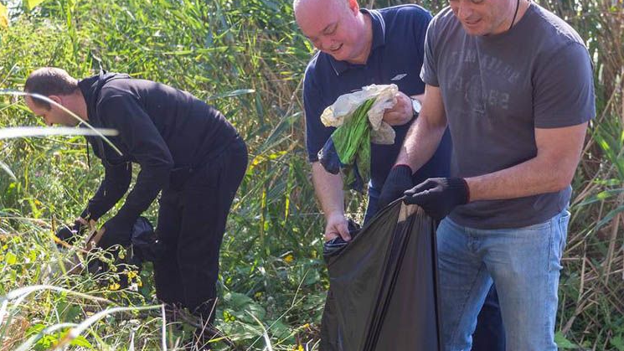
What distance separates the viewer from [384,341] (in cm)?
256

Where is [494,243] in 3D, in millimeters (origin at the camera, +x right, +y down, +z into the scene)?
(540, 200, 2659)

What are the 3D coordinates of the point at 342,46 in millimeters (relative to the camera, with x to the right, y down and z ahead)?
(103, -442, 3079)

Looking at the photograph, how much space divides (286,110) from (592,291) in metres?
1.78

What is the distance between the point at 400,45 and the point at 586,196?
1478mm

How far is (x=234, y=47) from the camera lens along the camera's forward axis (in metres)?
4.81

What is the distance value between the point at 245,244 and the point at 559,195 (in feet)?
7.88

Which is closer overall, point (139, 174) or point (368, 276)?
point (368, 276)

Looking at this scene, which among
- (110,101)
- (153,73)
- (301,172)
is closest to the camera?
(110,101)

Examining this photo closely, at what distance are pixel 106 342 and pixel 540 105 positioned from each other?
5.57ft

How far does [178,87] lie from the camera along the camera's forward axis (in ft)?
17.7

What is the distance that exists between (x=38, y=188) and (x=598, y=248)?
2.88 m

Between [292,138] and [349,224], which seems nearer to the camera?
[349,224]

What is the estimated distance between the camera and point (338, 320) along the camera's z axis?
2826 mm

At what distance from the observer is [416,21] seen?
322cm

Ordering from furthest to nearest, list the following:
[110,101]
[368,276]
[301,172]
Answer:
[301,172], [110,101], [368,276]

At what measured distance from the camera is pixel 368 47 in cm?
317

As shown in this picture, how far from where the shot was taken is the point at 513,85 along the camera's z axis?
8.10 feet

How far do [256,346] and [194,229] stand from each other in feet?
2.05

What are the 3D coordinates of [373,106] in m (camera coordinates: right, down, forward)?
(0.20, -0.22, 2.89)

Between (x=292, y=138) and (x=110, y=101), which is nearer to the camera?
(x=110, y=101)

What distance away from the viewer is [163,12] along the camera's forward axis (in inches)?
204

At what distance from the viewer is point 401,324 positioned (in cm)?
253
